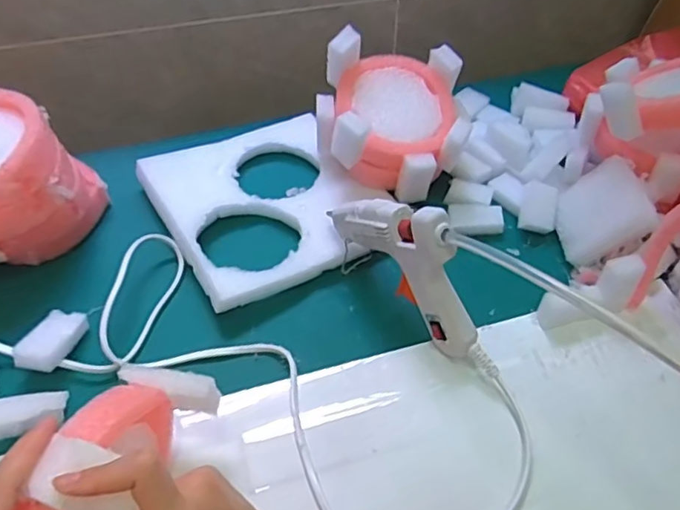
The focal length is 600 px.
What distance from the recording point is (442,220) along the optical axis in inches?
14.61

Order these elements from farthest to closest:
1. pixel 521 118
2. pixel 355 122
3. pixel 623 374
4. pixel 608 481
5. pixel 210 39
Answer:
pixel 210 39 → pixel 521 118 → pixel 355 122 → pixel 623 374 → pixel 608 481

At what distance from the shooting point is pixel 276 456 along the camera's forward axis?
380 millimetres

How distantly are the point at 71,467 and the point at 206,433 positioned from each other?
0.399ft

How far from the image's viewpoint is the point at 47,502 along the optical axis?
0.885 ft

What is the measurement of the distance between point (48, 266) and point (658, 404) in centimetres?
47.3

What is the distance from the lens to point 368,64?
1.712ft

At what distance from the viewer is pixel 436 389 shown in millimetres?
406

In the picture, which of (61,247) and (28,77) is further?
(28,77)

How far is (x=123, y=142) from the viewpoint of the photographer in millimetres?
735

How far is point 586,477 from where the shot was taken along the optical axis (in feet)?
1.20

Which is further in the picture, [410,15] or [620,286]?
[410,15]

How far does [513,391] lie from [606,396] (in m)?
0.07

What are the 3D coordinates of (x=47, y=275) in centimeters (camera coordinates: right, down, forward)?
(-23.0, 1.6, 49.3)

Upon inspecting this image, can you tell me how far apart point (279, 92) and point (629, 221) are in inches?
17.72

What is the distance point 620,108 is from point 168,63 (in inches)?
18.97

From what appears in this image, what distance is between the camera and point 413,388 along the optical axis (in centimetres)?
40.5

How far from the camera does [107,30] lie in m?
0.64

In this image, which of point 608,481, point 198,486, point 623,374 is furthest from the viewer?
point 623,374

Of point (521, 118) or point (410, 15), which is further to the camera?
point (410, 15)

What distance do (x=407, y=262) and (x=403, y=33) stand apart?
0.44m

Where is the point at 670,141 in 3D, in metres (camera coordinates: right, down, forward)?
(0.279, -0.096, 0.482)

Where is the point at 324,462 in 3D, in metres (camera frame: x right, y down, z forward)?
(-0.009, 0.130, 0.375)
